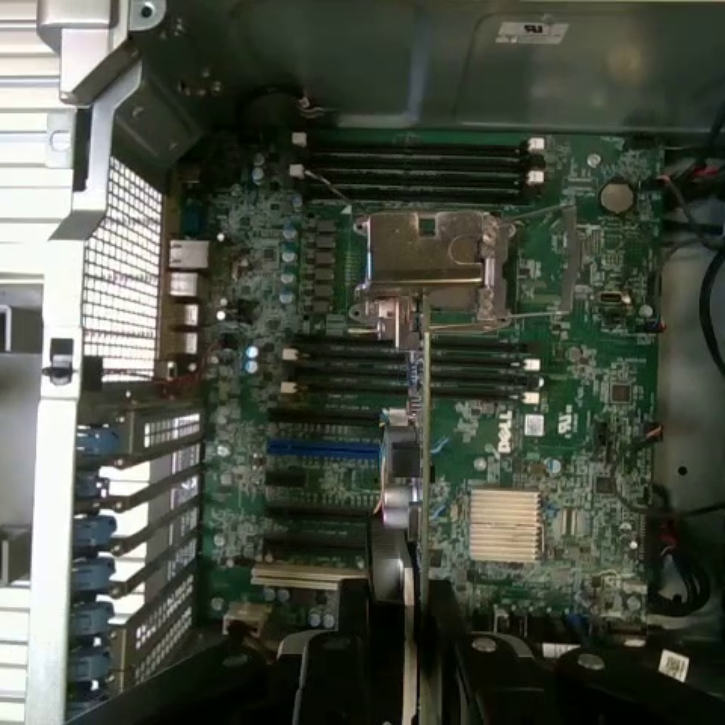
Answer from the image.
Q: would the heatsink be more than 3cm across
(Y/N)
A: Y
